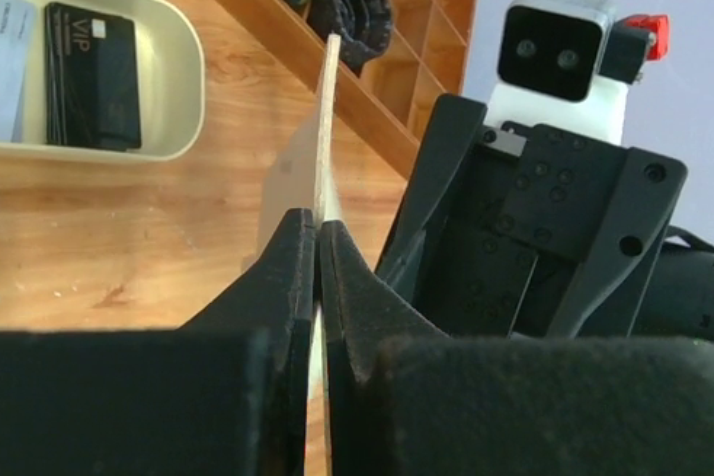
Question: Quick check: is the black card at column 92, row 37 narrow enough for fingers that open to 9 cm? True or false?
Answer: true

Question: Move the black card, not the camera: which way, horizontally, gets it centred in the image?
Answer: right

